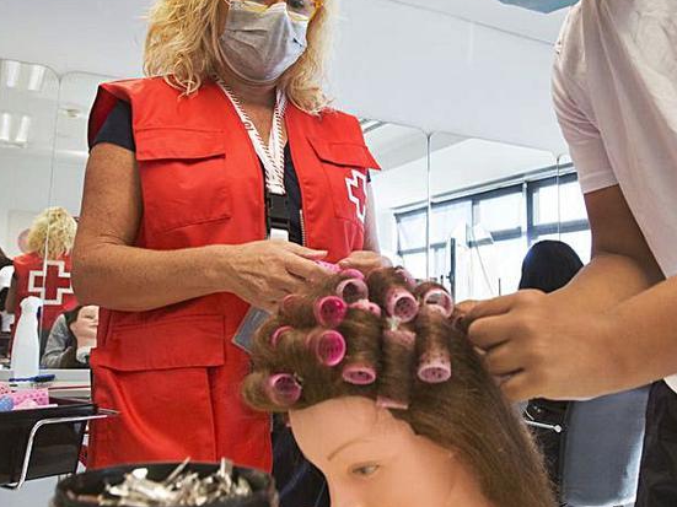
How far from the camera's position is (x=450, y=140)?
190 inches

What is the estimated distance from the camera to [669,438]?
987 millimetres

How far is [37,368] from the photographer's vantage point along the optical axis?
140 inches

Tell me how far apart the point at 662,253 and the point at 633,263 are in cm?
8

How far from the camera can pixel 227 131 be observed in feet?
4.61

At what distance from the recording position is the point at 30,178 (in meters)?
3.66

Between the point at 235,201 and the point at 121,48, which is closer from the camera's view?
the point at 235,201

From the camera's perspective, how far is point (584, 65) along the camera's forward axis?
1.01 metres

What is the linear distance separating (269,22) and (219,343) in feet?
2.01

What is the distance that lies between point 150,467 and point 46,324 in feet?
10.6

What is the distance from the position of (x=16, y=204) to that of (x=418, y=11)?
8.62 ft

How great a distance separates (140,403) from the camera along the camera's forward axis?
1287 millimetres

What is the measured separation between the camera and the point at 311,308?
2.82 feet

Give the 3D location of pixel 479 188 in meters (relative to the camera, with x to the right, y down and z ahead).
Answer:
(0.94, -0.43, 5.10)

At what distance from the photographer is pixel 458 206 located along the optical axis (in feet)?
16.3

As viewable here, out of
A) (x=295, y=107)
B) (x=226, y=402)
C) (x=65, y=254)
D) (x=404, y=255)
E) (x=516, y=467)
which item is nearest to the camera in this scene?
(x=516, y=467)

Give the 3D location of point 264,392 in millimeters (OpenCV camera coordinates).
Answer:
(-79, 151, 858)

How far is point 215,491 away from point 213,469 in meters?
0.06

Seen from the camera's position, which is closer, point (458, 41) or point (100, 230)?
point (100, 230)

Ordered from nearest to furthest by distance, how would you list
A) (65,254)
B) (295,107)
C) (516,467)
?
(516,467) < (295,107) < (65,254)

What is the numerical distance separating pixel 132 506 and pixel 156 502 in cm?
4

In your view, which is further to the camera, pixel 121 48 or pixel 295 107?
pixel 121 48

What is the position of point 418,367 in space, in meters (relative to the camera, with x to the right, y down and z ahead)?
(0.08, 0.12, 0.81)
